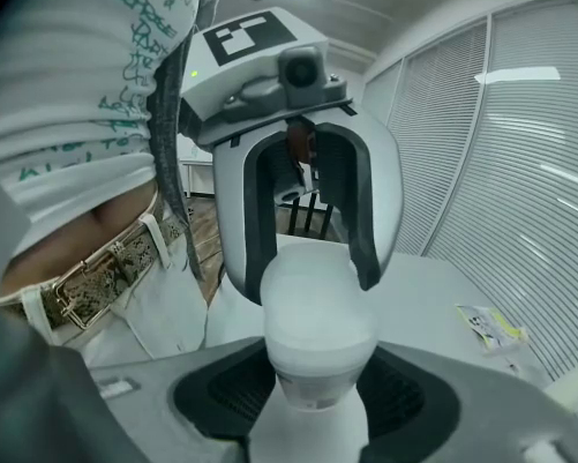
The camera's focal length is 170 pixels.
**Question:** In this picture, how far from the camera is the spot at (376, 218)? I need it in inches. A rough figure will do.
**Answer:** around 3 in

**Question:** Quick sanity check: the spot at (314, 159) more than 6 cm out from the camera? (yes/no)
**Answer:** yes

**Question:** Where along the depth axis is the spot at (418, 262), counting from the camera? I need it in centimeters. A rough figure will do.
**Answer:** around 63 cm

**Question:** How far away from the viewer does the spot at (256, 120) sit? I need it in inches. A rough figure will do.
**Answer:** around 4 in

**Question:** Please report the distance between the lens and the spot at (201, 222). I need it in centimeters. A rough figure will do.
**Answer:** around 232 cm

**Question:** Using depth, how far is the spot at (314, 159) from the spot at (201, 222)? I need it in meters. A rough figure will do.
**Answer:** around 2.50 m

